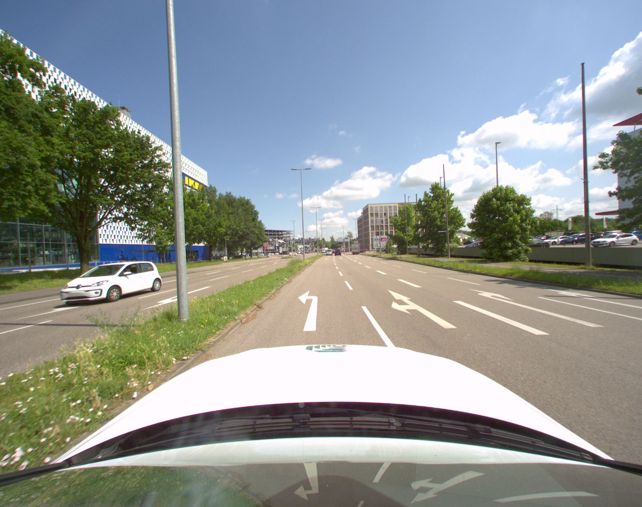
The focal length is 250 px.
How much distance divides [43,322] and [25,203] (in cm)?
1140

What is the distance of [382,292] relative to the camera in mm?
9240

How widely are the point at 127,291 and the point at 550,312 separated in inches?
545

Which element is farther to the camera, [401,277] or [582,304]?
[401,277]

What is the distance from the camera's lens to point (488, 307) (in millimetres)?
6593

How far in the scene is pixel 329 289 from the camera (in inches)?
402

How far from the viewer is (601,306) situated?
6.53 m

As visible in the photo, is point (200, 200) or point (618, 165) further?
point (200, 200)

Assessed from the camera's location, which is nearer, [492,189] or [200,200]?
[492,189]

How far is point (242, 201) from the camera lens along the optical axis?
74875 millimetres

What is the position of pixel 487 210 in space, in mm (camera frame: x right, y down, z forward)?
(14815, -3751, 22100)

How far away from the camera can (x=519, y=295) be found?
8365 mm

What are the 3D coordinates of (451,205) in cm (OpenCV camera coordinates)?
(1831, -673, 3490)

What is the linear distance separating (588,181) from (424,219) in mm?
19650

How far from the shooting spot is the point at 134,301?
367 inches

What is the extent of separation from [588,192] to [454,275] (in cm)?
839

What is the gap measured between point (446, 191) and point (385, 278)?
21619 mm

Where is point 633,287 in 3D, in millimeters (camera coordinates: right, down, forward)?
(10205, 1080, 8103)

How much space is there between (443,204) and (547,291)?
28314 millimetres

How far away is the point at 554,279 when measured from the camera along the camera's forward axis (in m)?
10.7

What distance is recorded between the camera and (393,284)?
11499mm

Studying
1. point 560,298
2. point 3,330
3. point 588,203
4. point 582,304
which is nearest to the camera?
point 3,330

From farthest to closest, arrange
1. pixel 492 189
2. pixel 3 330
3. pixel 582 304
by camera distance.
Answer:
1. pixel 492 189
2. pixel 582 304
3. pixel 3 330
